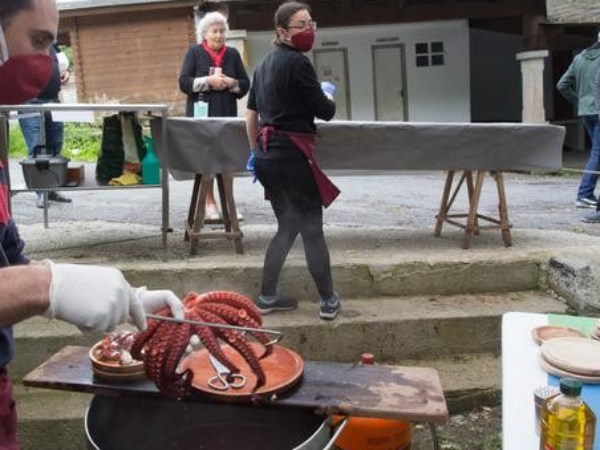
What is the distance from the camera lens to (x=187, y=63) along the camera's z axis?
532cm

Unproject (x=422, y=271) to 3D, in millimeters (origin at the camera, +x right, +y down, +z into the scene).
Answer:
(906, 344, 4667)

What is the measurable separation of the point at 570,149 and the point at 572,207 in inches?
407

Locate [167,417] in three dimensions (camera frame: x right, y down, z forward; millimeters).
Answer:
(-508, 737, 2329)

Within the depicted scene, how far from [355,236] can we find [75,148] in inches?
502

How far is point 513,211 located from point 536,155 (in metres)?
2.46

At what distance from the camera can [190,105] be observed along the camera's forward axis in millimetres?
5566

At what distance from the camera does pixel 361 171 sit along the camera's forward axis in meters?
5.16

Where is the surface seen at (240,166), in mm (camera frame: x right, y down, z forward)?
(-460, -452, 4709)

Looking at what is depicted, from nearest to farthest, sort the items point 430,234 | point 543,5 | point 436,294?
point 436,294, point 430,234, point 543,5

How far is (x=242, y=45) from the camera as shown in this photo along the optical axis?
13481 millimetres

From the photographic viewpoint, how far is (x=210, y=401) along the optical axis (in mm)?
1896

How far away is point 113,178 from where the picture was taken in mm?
4783

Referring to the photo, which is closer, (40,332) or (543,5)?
(40,332)

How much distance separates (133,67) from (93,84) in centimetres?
113

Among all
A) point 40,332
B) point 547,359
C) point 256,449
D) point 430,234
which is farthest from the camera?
point 430,234

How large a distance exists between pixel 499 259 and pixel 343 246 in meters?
1.23

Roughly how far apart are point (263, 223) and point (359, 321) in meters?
2.29

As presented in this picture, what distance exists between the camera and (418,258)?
4755mm

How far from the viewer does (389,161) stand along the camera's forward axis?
506cm

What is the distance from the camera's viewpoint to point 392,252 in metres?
5.00

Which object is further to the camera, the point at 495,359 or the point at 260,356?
the point at 495,359

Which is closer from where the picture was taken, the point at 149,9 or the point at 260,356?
the point at 260,356
